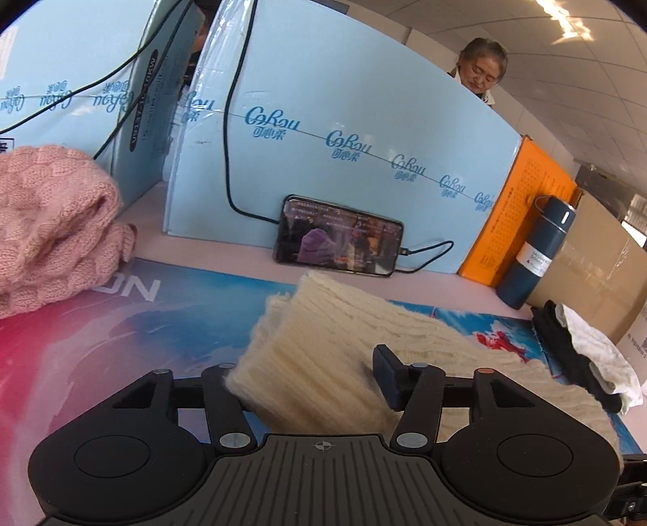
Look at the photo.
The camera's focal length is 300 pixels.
nearer item, the phone at 338,240 vs the dark blue flask at 534,255: phone
farther target (pixel 296,283, the orange box at 522,214): orange box at 522,214
3D dist the orange box at 522,214 to the dark blue flask at 534,255 (millimeters): 80
farther from lens, pixel 526,421 or the printed mat at 101,344: printed mat at 101,344
farther of pixel 516,117 and pixel 427,167: pixel 516,117
3D dist the printed mat at 101,344 to pixel 296,283 (millimeters): 196
pixel 544,139 distance to camera (millimeters): 3810
range pixel 427,167 to the phone at 338,240 (millimeters): 155
